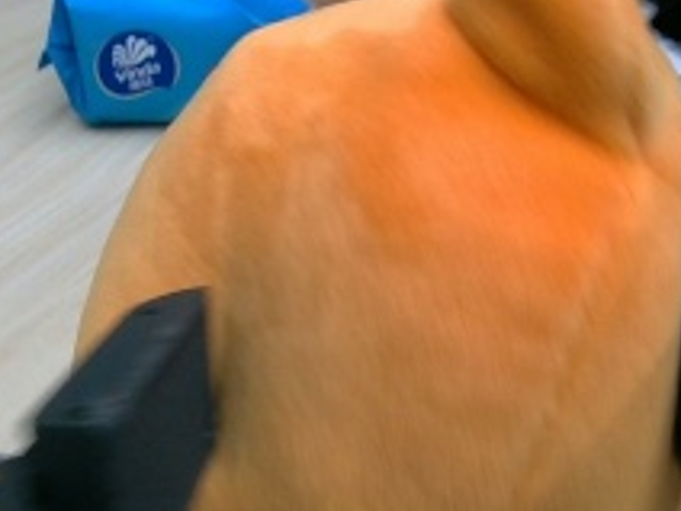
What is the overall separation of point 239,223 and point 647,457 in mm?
58

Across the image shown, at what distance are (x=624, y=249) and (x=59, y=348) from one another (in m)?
0.187

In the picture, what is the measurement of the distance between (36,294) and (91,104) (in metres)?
0.115

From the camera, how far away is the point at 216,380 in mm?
86

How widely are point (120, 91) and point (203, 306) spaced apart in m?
0.258

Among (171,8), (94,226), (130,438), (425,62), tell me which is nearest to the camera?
(130,438)

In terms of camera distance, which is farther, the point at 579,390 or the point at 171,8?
the point at 171,8

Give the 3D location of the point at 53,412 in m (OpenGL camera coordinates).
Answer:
(-0.026, -0.014, -0.063)

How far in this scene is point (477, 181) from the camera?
0.264 ft

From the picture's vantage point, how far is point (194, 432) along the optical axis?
8.0 centimetres

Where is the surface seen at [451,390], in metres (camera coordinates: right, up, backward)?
(0.013, -0.016, -0.082)

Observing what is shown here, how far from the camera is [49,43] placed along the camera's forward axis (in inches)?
12.36

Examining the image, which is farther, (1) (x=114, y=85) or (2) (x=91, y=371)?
(1) (x=114, y=85)

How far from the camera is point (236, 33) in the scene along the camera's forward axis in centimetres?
30.5

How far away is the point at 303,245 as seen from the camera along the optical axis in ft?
0.272

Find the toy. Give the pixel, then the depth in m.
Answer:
(406, 303), 0.079 m

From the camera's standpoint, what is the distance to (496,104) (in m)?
0.084

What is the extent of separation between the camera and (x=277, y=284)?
0.275 ft
